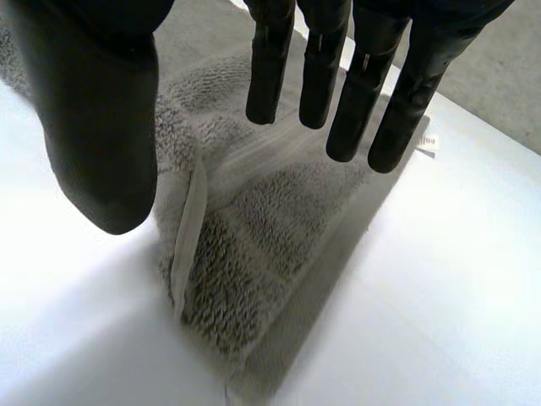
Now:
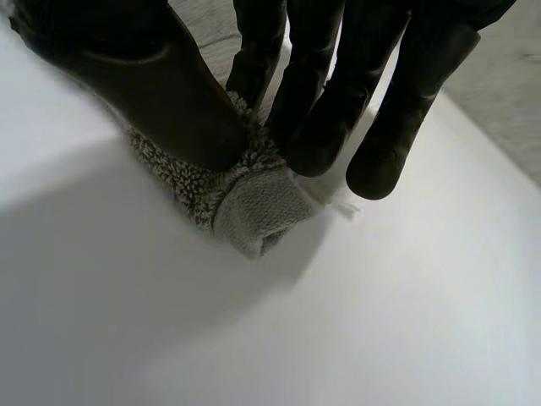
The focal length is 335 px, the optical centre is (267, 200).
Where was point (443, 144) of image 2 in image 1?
[523, 190]
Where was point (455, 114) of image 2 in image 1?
[524, 155]
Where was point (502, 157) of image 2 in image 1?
out of view
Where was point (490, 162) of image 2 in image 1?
out of view
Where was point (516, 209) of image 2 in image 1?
out of view
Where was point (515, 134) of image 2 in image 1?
out of view
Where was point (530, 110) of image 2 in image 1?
out of view
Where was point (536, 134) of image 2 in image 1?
out of view
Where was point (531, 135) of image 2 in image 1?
out of view
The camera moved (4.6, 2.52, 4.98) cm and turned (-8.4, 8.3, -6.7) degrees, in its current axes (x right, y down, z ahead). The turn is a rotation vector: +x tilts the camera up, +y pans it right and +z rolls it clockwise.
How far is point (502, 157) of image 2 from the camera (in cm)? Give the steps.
Same point in image 1: out of view, so can't triangulate
Depth by eye: about 51.5 cm
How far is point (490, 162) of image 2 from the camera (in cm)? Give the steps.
Same point in image 1: out of view, so can't triangulate
Depth by eye: about 45.2 cm
